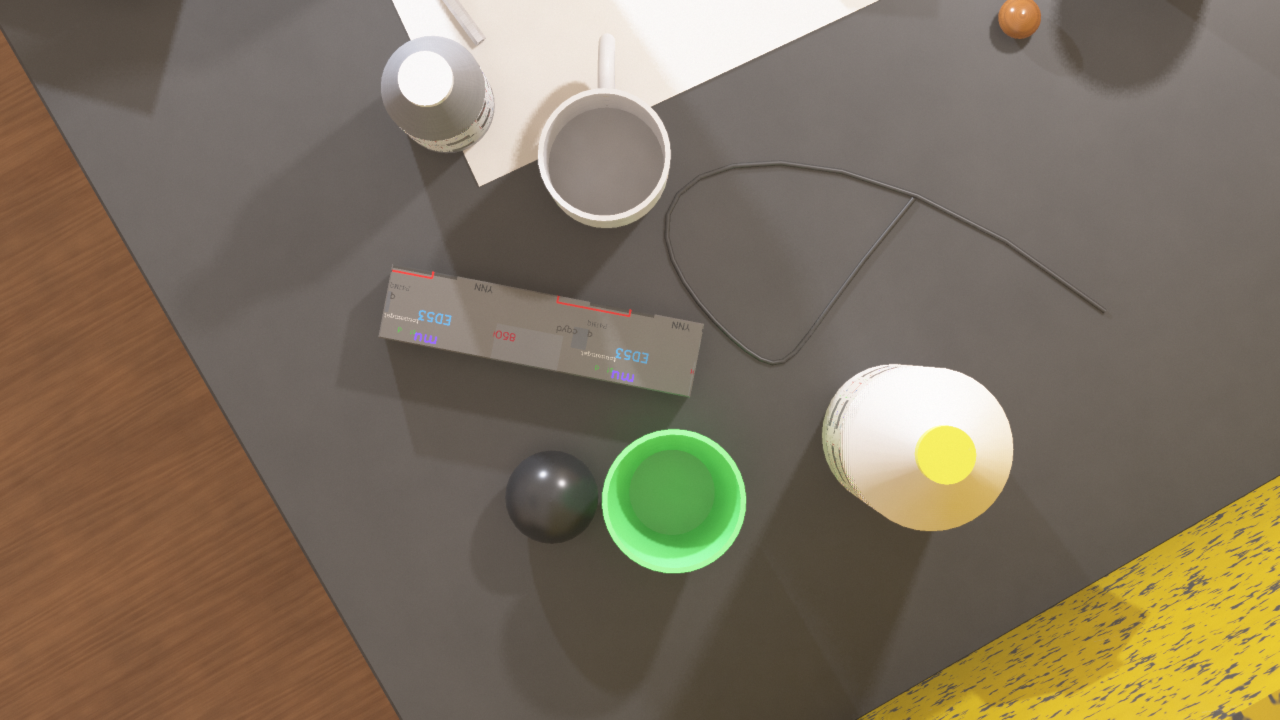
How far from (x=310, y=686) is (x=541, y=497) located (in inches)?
30.13

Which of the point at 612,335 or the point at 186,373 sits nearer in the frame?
the point at 612,335

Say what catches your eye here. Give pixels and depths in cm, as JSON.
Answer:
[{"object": "bottle", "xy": [438, 94], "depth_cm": 159.1}, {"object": "mug", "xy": [604, 152], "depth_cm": 177.0}]

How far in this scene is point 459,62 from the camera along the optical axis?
162.8 cm

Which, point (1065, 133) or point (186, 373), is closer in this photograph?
point (1065, 133)

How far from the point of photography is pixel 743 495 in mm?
1672

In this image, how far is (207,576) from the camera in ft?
7.962

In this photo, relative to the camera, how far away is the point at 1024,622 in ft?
5.832

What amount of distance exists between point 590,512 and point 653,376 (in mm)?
91

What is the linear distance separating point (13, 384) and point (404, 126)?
0.890 metres

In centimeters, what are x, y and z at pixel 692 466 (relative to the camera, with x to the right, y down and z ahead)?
(3.2, 6.6, 177.2)

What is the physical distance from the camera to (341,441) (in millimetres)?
1776

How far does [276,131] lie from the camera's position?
177.5cm

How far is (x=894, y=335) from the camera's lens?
1776 millimetres

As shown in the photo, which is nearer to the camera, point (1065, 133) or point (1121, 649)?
point (1121, 649)

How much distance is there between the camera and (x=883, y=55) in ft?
5.824

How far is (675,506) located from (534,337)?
5.52 inches

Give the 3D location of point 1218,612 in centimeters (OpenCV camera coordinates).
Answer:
(29.8, 13.0, 147.9)
